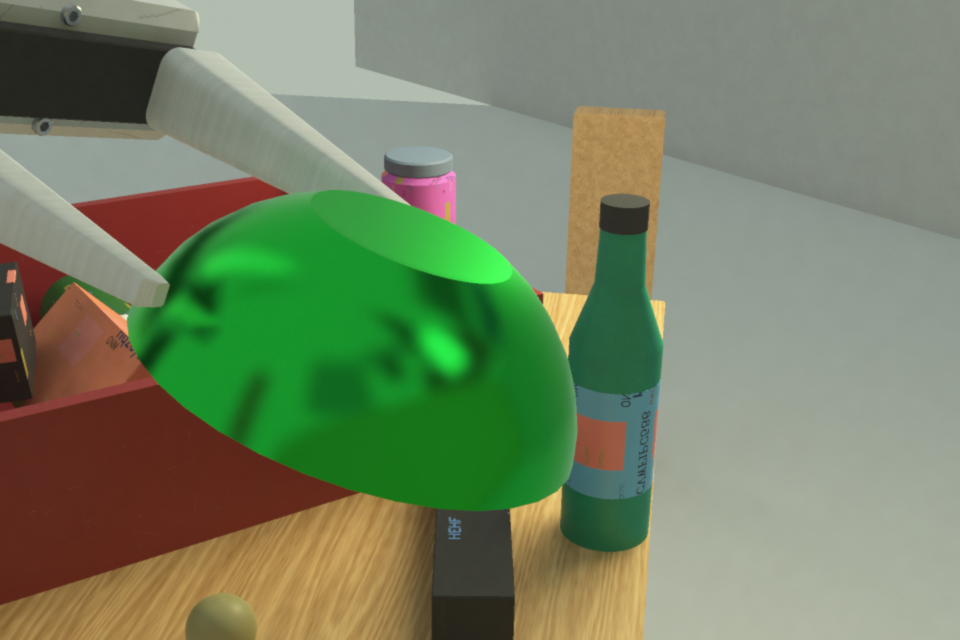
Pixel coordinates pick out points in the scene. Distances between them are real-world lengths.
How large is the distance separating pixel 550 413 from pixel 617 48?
465.6 cm

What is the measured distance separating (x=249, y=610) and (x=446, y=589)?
111 millimetres

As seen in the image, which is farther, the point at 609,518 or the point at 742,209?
the point at 742,209

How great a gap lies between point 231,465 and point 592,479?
235 mm

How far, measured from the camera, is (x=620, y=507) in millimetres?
784

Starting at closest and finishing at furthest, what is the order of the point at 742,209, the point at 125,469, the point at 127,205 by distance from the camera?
1. the point at 125,469
2. the point at 127,205
3. the point at 742,209

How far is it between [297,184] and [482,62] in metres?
5.215

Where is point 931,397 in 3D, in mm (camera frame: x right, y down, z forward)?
(1007, 173, 2702)

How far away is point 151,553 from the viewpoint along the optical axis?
0.780m

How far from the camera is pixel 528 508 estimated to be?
2.772ft

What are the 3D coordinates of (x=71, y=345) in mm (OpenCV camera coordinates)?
(-294, 18, 872)

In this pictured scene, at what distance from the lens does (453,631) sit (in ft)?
2.263

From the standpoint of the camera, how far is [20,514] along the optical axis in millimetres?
720

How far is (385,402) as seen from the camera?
0.183m

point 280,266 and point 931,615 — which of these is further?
point 931,615

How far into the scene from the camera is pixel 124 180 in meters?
4.192

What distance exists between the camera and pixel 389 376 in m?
0.184
